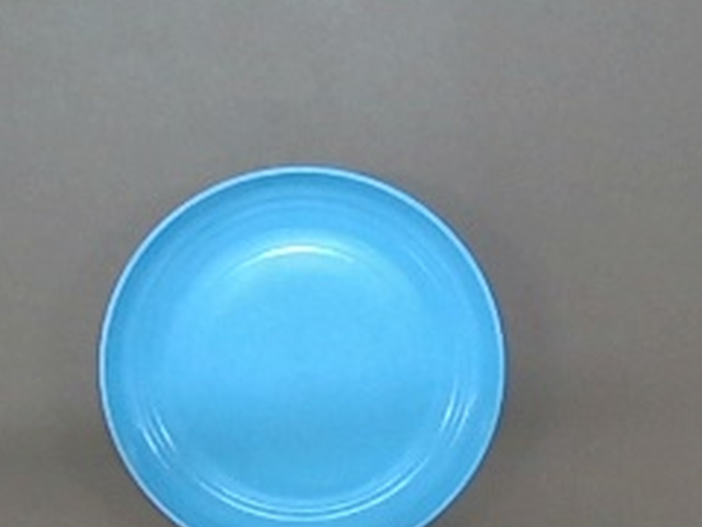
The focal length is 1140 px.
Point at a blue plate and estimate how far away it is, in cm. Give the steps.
Location: (302, 323)
Opposite edges: (100, 365), (501, 365)
Span in pixels = 501 - 100 = 401 px
Actual span ≈ 19.6 cm
Depth = focal length × actual span / span in pixels = 1140 × 19.6 / 401 = 55.7 cm
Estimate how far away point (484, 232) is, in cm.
57.0
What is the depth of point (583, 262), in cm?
57.4
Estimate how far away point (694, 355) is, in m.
0.585
